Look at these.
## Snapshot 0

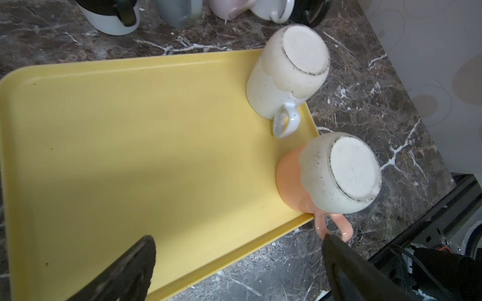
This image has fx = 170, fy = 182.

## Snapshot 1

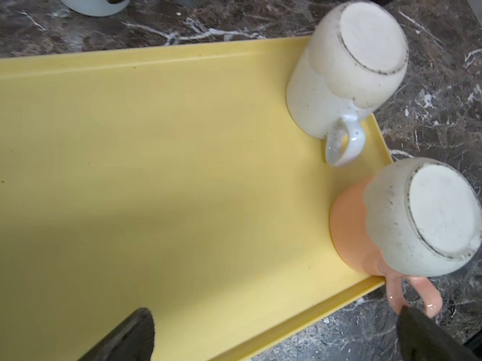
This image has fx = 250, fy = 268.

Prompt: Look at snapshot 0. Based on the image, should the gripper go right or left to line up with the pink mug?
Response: Right

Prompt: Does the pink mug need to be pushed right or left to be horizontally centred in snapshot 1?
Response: Left

